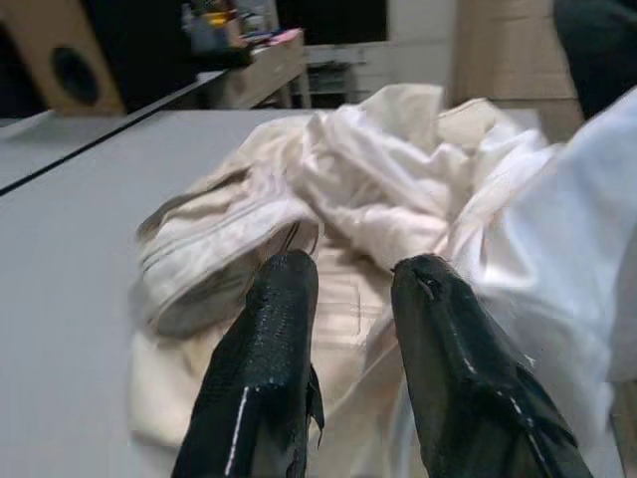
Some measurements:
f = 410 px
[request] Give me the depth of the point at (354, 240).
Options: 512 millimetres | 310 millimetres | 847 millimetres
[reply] 310 millimetres
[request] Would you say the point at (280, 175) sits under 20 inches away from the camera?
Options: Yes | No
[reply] Yes
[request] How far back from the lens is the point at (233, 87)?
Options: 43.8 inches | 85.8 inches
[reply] 43.8 inches
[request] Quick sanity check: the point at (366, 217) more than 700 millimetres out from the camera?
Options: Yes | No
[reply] No
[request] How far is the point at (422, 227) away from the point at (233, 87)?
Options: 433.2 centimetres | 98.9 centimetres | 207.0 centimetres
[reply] 98.9 centimetres
